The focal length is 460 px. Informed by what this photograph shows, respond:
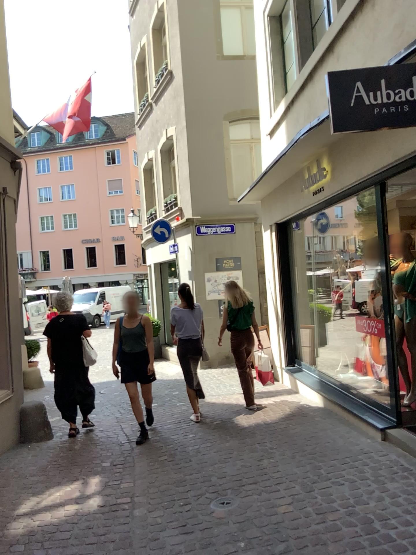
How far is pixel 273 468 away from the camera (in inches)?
145

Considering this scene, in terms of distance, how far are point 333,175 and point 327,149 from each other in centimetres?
28

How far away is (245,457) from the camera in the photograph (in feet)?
13.2

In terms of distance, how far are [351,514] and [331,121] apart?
2393 mm

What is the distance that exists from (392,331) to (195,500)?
2.16 meters

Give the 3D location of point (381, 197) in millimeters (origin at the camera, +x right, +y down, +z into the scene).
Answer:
(1523, -694, 4070)

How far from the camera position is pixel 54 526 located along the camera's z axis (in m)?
2.99

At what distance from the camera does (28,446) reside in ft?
16.2

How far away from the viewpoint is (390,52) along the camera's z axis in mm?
3402

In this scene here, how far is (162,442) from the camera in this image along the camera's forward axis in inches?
189

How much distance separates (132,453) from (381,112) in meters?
3.75

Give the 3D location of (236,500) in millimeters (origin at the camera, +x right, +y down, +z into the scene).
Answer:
(189, 1553, 3184)

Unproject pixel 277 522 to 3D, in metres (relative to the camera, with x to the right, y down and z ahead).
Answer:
(0.42, 1.50, 2.81)

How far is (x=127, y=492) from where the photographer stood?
3.54 meters

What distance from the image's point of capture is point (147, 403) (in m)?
4.88

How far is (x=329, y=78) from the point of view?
2830mm
